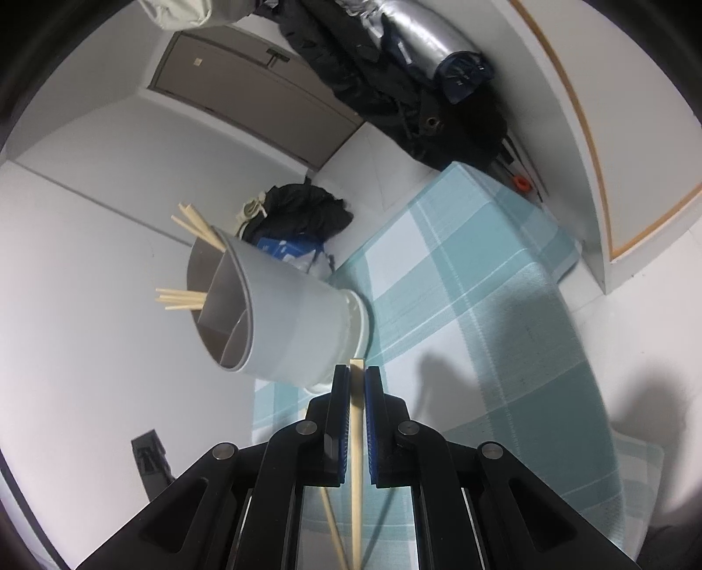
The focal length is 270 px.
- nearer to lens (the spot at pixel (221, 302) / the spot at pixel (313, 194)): spot at pixel (221, 302)
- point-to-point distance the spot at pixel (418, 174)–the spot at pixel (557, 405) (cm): 113.3
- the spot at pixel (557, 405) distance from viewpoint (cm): 10.4
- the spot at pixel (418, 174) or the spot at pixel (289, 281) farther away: spot at pixel (418, 174)
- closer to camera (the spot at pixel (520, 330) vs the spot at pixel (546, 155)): spot at pixel (520, 330)
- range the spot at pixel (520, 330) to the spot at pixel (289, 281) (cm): 17.3
